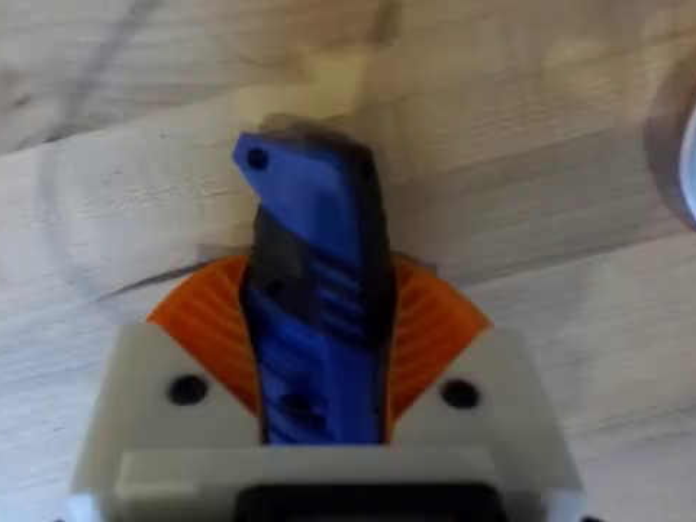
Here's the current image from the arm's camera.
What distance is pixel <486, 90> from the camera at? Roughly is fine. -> 19 centimeters
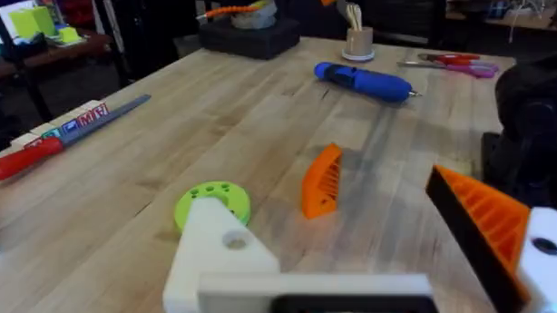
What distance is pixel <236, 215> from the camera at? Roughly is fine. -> 37 centimeters
